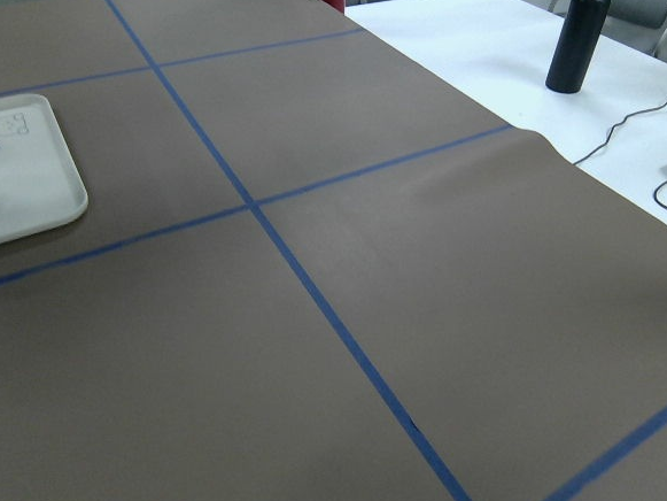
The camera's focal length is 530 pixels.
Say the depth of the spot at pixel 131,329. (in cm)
46.7
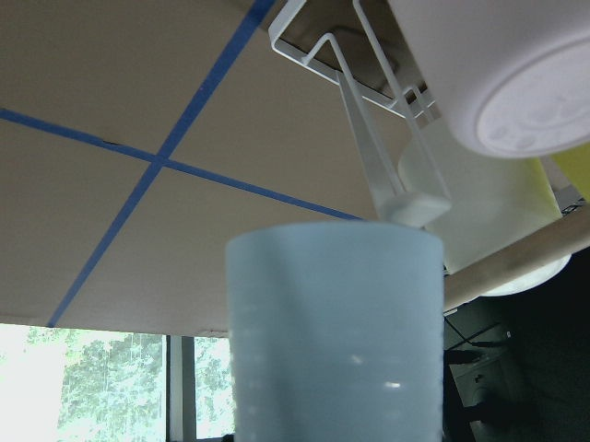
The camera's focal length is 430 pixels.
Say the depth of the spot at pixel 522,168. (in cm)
20.5
